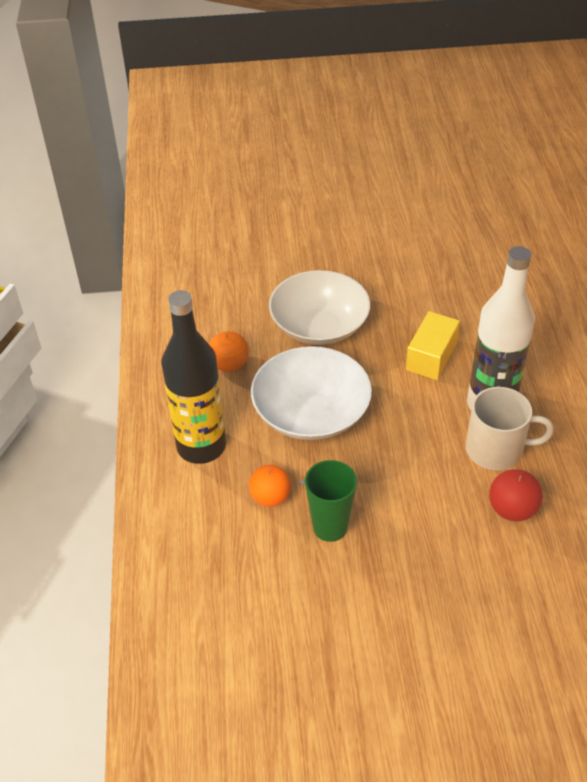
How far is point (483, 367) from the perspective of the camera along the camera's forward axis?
145.5cm

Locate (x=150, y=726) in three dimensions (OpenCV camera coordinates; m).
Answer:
(-0.174, 0.410, 1.211)

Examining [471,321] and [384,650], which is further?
[471,321]

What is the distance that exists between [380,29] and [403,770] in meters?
1.638

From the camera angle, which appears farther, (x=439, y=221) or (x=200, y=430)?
(x=439, y=221)

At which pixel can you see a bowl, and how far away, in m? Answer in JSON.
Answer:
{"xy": [311, 392], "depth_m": 1.565}

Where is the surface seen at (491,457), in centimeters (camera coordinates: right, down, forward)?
(28.8, 9.6, 143.9)

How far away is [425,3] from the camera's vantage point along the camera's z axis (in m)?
2.194

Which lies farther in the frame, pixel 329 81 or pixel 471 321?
pixel 329 81

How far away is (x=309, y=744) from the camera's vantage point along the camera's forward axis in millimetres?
1192

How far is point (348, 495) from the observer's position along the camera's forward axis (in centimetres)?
130.2

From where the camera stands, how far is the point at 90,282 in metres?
2.884

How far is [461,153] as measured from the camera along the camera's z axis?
199.1cm

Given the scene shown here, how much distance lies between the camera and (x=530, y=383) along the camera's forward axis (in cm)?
157.3

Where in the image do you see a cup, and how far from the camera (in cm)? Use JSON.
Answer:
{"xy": [330, 487], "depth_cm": 137.4}

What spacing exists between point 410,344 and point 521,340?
0.698 ft

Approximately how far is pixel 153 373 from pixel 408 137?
31.52 inches

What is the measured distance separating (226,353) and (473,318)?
1.410 feet

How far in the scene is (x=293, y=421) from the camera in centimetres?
152.7
